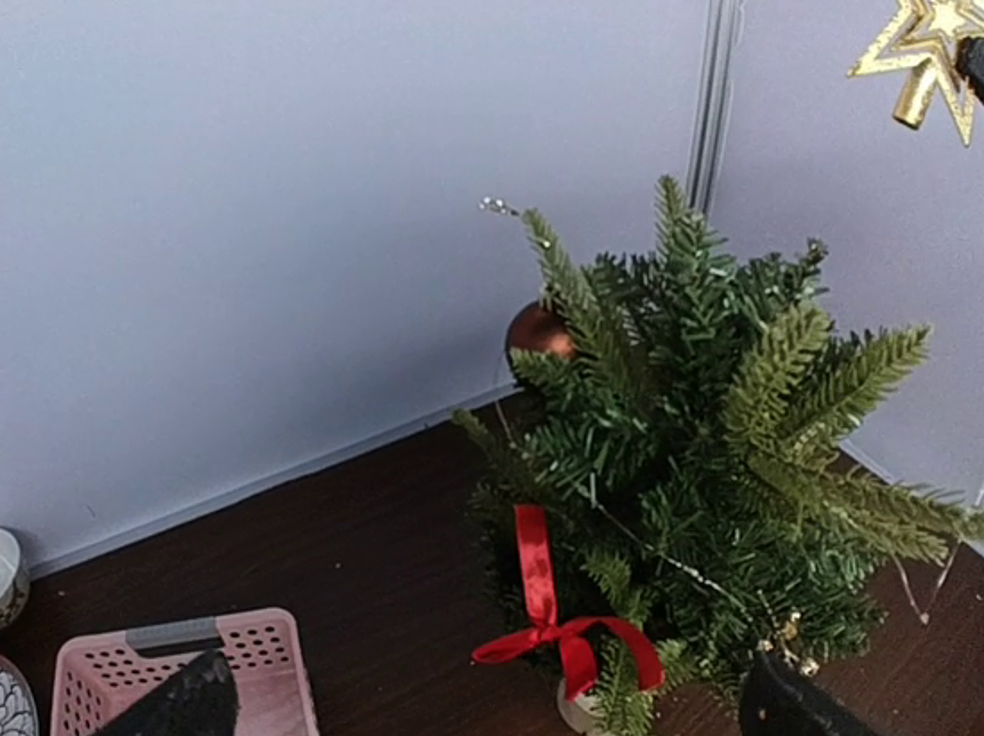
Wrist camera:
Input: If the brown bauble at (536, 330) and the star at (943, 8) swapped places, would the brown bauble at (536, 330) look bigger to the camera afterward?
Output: Yes
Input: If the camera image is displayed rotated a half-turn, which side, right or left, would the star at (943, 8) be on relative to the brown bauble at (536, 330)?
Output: Left
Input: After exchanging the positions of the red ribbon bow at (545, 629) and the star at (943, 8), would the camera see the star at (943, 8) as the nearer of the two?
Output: No
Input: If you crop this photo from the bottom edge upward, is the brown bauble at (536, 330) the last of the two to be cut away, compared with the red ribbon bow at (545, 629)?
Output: Yes
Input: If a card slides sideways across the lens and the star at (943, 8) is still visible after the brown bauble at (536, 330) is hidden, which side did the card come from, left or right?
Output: Left
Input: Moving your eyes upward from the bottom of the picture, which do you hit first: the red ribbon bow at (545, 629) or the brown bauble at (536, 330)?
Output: The red ribbon bow
